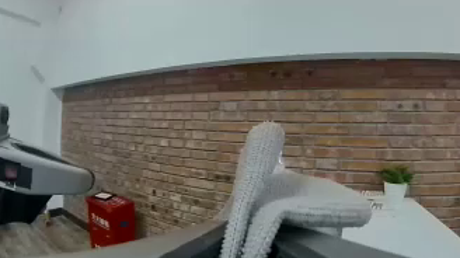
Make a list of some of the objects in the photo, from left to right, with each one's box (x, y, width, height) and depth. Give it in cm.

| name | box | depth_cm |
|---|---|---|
| red box | [86, 195, 50, 53] | 118.0 |
| green potted plant | [380, 165, 34, 45] | 80.4 |

